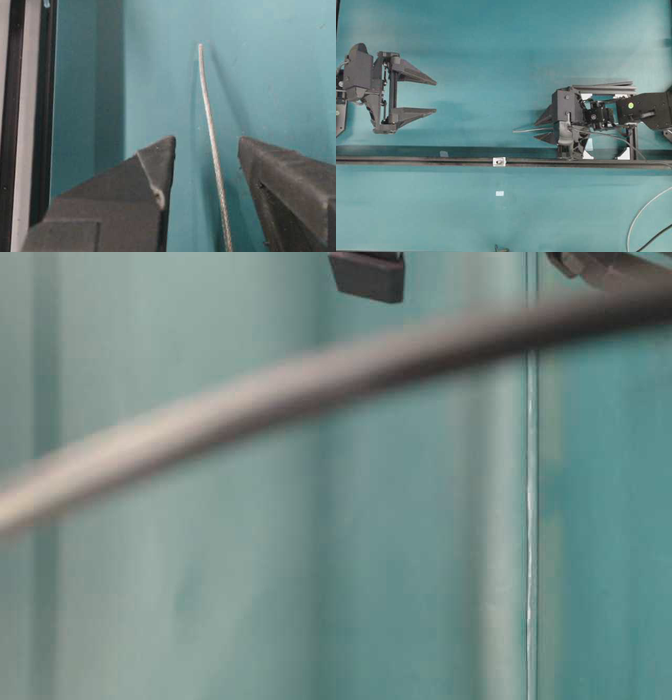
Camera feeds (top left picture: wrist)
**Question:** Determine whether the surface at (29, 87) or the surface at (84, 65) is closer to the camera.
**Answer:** The surface at (29, 87) is closest.

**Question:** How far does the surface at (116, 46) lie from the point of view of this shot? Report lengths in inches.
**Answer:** Maybe 8.3 inches.

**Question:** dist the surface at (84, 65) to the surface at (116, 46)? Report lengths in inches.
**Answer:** Straight line: 0.7 inches.

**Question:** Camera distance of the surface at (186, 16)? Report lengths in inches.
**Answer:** Around 8.3 inches.

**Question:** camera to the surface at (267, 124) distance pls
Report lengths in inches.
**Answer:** The camera is 7.7 inches from the surface at (267, 124).

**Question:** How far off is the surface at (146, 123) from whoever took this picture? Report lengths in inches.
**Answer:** The depth is 7.8 inches.

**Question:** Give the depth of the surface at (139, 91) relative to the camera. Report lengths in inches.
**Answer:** 8.0 inches.

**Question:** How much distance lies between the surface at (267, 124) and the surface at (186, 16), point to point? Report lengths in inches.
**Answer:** Roughly 2.6 inches.

